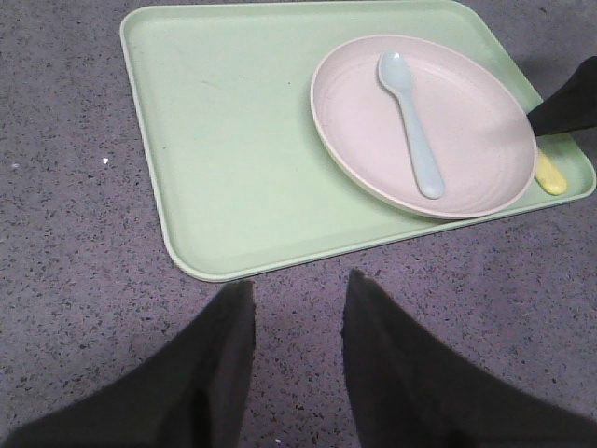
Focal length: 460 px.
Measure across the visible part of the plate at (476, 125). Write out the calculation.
Real span ≈ 19.7 cm
Edges: (315, 73), (531, 181)
Apparent span = √((531 - 315)² + (181 - 73)²) = 241 px
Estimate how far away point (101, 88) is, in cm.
36.9
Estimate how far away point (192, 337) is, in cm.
8.6
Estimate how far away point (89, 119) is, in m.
0.35
